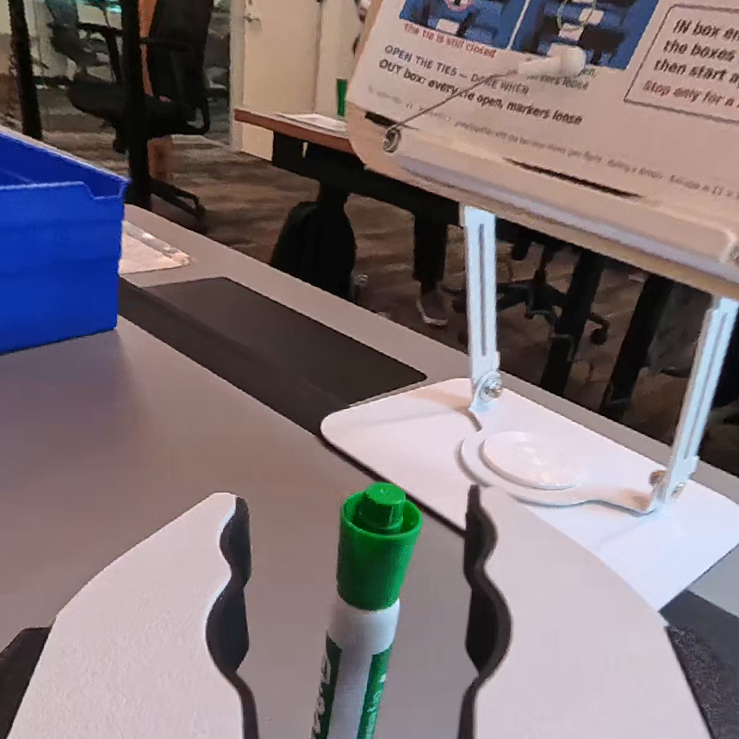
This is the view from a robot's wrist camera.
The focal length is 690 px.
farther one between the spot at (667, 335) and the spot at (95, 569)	The spot at (667, 335).
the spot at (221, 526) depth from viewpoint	11.1 cm.
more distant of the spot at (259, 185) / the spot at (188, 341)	The spot at (259, 185).
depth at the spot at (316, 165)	234.0 cm.
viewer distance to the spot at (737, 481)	44.7 cm.
